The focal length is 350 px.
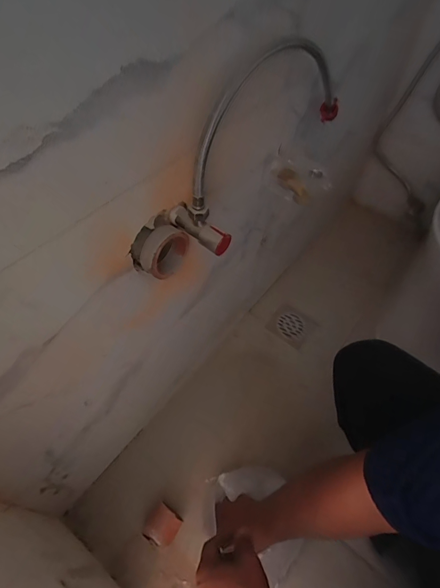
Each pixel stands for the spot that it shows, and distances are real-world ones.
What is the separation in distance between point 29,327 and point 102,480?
0.498m

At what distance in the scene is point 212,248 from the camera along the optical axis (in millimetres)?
407

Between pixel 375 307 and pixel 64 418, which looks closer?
pixel 64 418

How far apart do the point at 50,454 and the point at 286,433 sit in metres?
0.503

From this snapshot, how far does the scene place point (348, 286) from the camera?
3.414 feet

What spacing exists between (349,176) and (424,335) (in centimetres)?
80.0

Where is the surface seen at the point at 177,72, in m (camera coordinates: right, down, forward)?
(-0.040, -0.204, 0.325)

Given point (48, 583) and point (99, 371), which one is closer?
point (48, 583)

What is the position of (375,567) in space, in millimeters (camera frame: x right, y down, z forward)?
(278, 490, 632)

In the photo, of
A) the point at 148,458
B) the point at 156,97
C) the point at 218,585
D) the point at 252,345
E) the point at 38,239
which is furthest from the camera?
the point at 252,345

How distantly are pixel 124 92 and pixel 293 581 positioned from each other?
755 mm

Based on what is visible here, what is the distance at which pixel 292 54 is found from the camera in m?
0.424

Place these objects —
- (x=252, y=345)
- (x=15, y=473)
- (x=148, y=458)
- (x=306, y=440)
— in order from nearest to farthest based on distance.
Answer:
1. (x=15, y=473)
2. (x=148, y=458)
3. (x=306, y=440)
4. (x=252, y=345)

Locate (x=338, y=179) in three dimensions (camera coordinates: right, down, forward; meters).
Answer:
(0.433, -0.419, 1.286)

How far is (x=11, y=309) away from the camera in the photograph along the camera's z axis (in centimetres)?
30.5

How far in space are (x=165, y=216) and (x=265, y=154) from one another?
0.223 m

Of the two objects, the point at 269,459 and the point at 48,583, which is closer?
the point at 48,583

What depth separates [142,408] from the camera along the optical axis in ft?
2.525

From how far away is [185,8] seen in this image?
32.5 centimetres

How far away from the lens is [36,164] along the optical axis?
25.7 centimetres

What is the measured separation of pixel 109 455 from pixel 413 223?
108.0cm

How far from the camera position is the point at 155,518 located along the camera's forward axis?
0.613 meters

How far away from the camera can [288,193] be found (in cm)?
59.0
